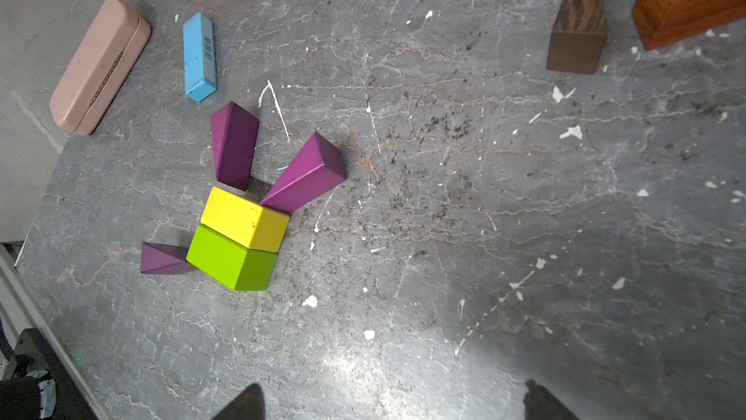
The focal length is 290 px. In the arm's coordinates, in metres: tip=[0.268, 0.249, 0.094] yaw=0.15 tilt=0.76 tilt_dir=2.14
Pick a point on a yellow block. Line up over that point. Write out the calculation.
Yellow block: pixel (252, 225)
Where the gripper would land: (453, 355)
Error right in the picture: about -0.135 m
Error up in the picture: about 0.077 m
Picture right, in the arm's axes = (cos(yaw), sin(yaw)) = (cos(0.15), sin(0.15)) = (0.989, 0.149)
Picture up, in the arm's axes = (-sin(yaw), cos(yaw)) = (-0.149, 0.989)
Move = error right * picture right + error up * picture up = -0.135 * (0.989, 0.149) + 0.077 * (-0.149, 0.989) = (-0.145, 0.056) m
Target = tip + move = (0.268, 0.249) + (-0.145, 0.056) = (0.123, 0.305) m
Distance to move = sqrt((-0.145)^2 + 0.056^2) = 0.155 m
Lined up already (within 0.02 m)? 0.155 >= 0.02, so no
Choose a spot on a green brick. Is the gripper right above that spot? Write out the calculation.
Green brick: pixel (240, 266)
Where the gripper would land: (453, 355)
Error right in the picture: about -0.142 m
Error up in the picture: about 0.050 m
Picture right, in the arm's axes = (cos(yaw), sin(yaw)) = (cos(0.15), sin(0.15)) = (0.989, 0.149)
Picture up, in the arm's axes = (-sin(yaw), cos(yaw)) = (-0.149, 0.989)
Move = error right * picture right + error up * picture up = -0.142 * (0.989, 0.149) + 0.050 * (-0.149, 0.989) = (-0.148, 0.028) m
Target = tip + move = (0.268, 0.249) + (-0.148, 0.028) = (0.120, 0.277) m
Distance to move = sqrt((-0.148)^2 + 0.028^2) = 0.151 m
Lined up (within 0.02 m)? 0.151 >= 0.02, so no
